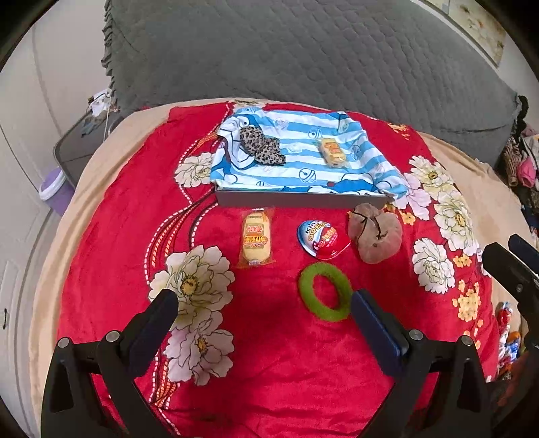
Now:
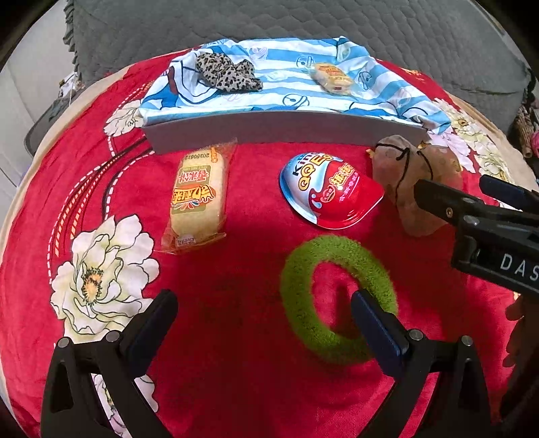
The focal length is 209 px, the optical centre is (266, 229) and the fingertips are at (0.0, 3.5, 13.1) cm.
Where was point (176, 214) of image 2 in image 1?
[248, 249]
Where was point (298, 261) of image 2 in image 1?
[307, 274]
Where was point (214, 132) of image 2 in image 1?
[260, 200]
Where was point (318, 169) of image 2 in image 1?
[317, 231]
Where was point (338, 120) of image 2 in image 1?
[332, 197]
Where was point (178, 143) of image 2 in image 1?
[237, 203]
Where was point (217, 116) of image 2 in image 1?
[264, 192]
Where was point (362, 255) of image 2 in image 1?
[337, 272]
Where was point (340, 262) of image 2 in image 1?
[326, 275]
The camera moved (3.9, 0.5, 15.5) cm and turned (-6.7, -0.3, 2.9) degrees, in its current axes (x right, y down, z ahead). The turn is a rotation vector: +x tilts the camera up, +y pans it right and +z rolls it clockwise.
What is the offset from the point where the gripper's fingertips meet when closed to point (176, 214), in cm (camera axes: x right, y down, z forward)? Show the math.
In image 1: (248, 249)
Lens distortion: small
Without the rotation = (248, 249) rotated by (6.7, 0.3, -2.9) degrees = (250, 225)
Disparity in x = 250 - 176 = 74 px
Pixels from centre = 250 - 266 = -16 px
Depth = (focal length · move right - pixels from centre · move ahead) / disparity = (209 · 3.9 - (-16) · 15.5) / 74 = (815.1 - (-248)) / 74 = 1063.1 / 74 = 14.4 cm
Right of the camera ≈ -6.6 cm
Down from the camera ≈ -1.1 cm
Offset = (right, down, depth) - fingertips = (-6.6, -1.1, 14.4) - (0.0, 3.5, 13.1) = (-6.6, -4.6, 1.3) cm
Would closing now pinch that exact spot? no
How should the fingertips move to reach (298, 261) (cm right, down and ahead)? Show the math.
In image 1: (307, 274)
Lens distortion: too large to triangulate
Depth ≈ 12.4 cm
Right of the camera = (x - centre x) · depth / focal length = (298 - 266) · 12.4 / 209 = 1.9 cm
Down from the camera = (y - centre y) · depth / focal length = (261 - 229) · 12.4 / 209 = 1.9 cm
Offset = (right, down, depth) - fingertips = (1.9, 1.9, 12.4) - (0.0, 3.5, 13.1) = (1.9, -1.6, -0.7) cm
Would closing now pinch that exact spot? maybe
